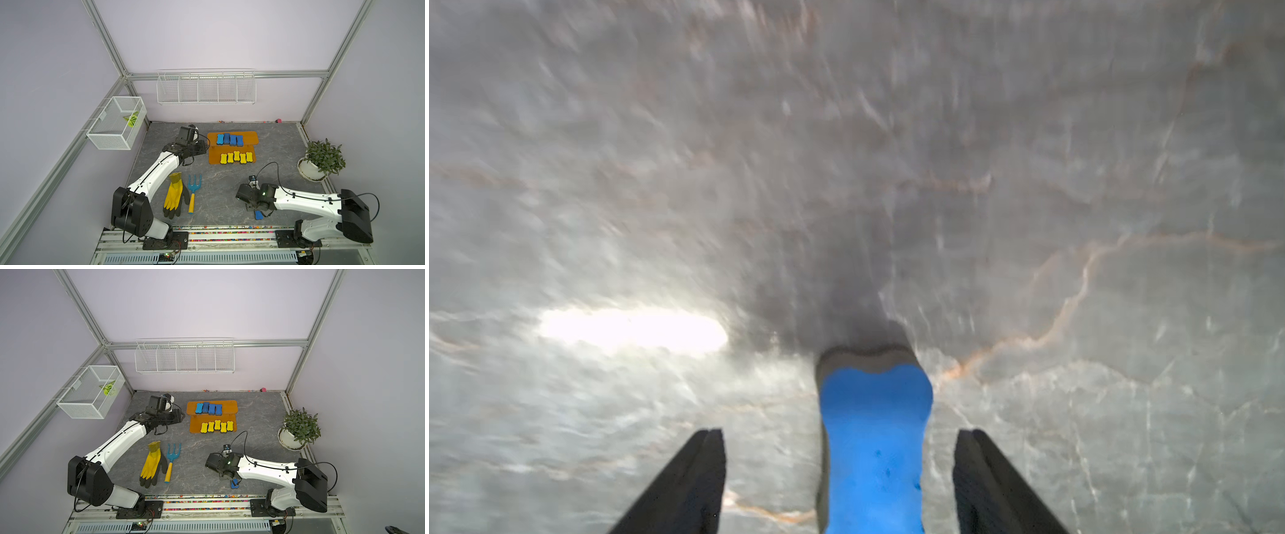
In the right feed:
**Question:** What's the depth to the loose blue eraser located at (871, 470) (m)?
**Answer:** That's 0.15 m.

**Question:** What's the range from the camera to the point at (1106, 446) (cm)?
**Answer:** It's 19 cm away.

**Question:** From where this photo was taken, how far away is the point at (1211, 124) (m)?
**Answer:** Approximately 0.16 m.

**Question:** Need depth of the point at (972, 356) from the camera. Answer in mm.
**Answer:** Roughly 169 mm from the viewpoint.

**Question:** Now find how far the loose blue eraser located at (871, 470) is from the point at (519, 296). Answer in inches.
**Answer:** I get 5 in.

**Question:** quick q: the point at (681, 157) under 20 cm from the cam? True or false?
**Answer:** True.

